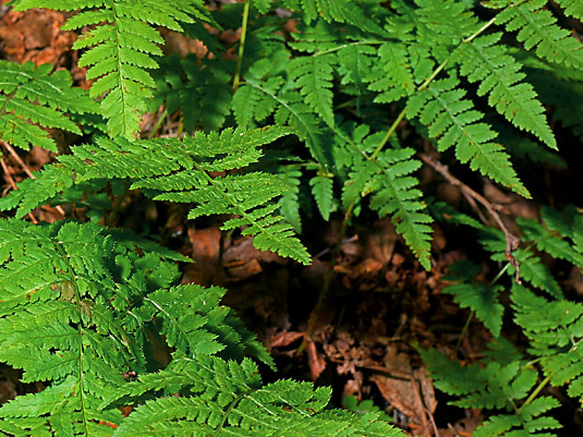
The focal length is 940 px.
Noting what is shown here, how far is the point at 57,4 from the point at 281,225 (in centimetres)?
71

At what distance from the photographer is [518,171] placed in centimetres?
348

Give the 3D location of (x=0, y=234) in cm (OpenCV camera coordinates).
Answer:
(-66, 4, 208)

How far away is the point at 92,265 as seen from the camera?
2052mm

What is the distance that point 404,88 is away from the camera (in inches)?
100

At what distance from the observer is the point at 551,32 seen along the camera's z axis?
2.47 m

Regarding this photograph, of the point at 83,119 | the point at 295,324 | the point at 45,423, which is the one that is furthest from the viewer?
the point at 295,324

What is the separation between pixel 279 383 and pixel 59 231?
611 millimetres

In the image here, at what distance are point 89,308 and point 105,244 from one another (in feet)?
0.66

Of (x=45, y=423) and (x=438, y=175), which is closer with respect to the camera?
(x=45, y=423)

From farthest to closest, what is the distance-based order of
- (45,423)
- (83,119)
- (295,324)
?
(295,324) > (83,119) > (45,423)

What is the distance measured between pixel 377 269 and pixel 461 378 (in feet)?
1.53

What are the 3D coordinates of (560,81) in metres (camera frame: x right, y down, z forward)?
(0.85, -0.44, 3.01)

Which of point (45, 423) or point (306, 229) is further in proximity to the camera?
point (306, 229)

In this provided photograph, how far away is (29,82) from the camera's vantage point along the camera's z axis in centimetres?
226

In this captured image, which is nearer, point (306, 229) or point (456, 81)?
point (456, 81)

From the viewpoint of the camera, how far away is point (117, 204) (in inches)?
94.3

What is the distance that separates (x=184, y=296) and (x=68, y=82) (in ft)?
2.08

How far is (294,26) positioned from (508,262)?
97 cm

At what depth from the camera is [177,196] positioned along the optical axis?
6.58ft

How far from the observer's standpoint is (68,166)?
2.14m

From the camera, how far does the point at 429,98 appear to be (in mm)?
2540

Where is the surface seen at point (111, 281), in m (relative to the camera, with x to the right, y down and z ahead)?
(-0.40, 0.14, 2.06)
